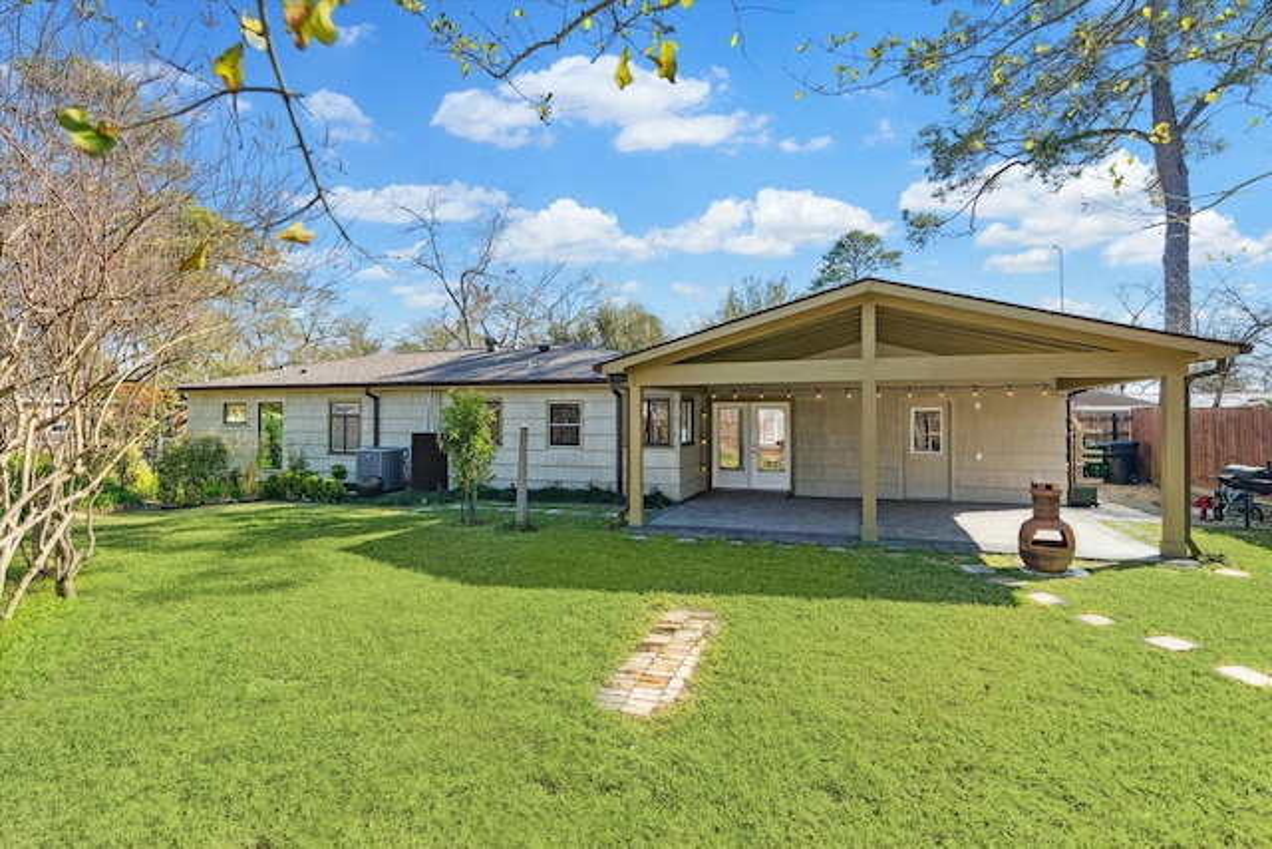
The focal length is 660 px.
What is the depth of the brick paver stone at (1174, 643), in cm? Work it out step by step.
Edge pixels: (1145, 637), (1196, 649)
Physical size ≈ 37.0 cm
Size in pixels = sqrt((1196 - 1145)^2 + (649 - 637)^2) = 52 px
Depth = focal length * physical size / size in pixels = 660 * 37.0 / 52 = 469.6 cm
